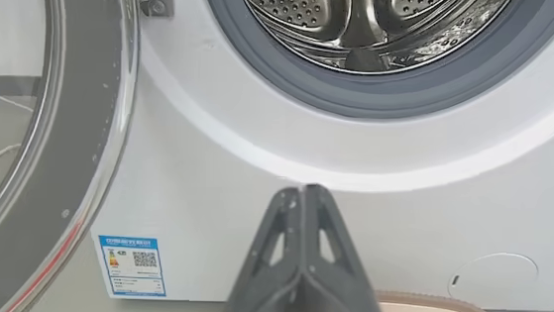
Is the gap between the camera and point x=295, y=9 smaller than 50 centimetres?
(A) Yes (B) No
B

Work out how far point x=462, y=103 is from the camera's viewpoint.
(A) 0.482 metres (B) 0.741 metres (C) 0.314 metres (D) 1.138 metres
A

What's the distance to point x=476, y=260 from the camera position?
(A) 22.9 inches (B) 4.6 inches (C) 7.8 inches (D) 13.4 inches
A

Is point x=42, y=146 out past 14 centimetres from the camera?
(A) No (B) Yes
B

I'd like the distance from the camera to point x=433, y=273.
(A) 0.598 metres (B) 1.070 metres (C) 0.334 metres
A

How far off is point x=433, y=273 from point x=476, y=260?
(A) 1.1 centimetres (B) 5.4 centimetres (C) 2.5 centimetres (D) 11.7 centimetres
B

